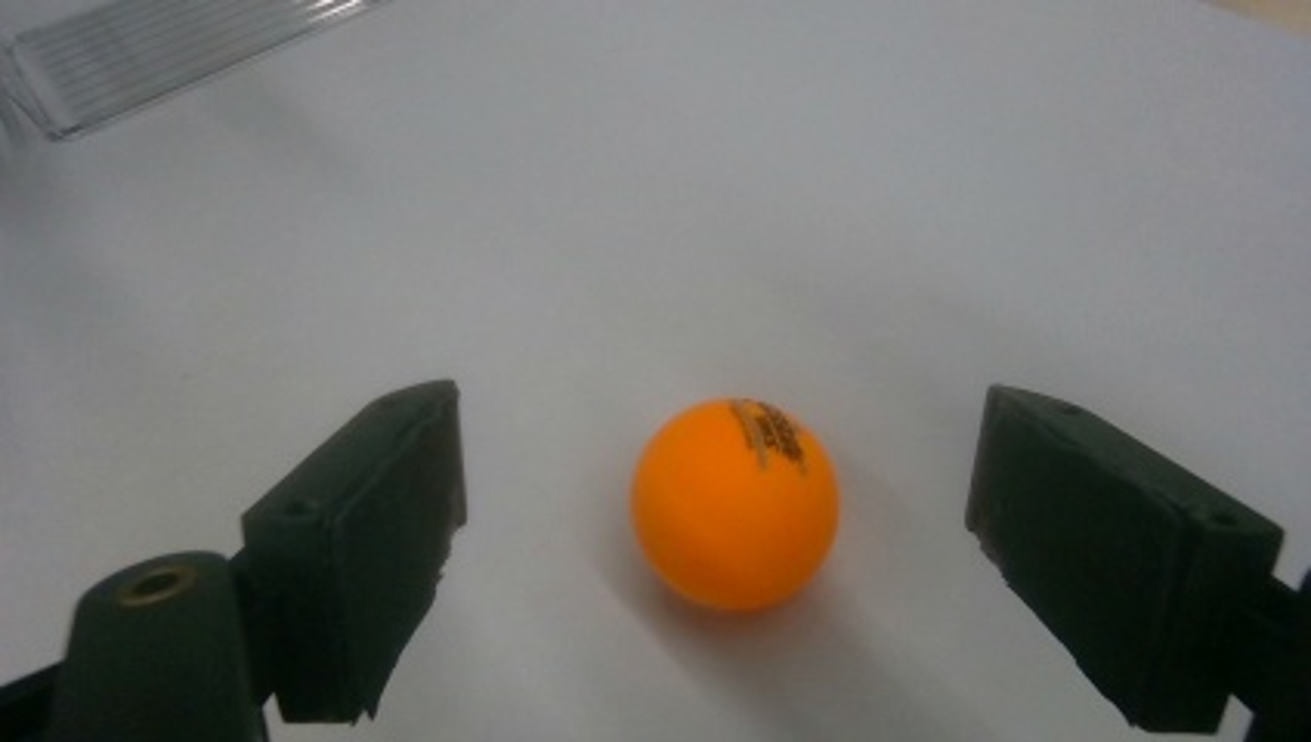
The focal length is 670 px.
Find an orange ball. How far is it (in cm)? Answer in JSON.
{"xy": [734, 483], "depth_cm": 11.5}
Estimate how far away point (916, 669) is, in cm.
13.3
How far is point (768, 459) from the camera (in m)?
0.12
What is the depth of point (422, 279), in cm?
19.8
